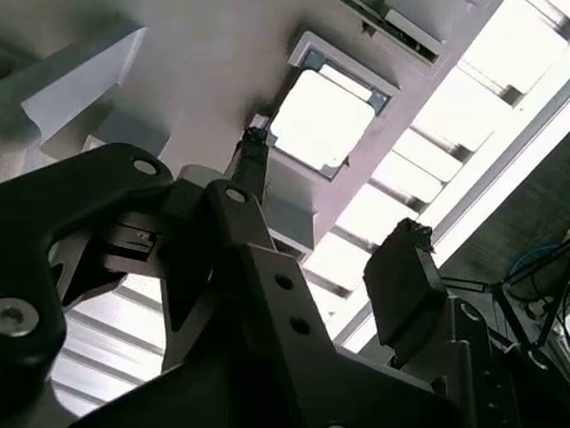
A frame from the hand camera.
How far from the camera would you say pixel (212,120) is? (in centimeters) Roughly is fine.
27

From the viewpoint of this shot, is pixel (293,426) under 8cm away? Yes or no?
yes

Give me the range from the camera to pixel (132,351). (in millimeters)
369

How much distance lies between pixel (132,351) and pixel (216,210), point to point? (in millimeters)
302

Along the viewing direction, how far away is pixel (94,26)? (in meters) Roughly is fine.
0.25

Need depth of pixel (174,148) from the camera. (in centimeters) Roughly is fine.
28

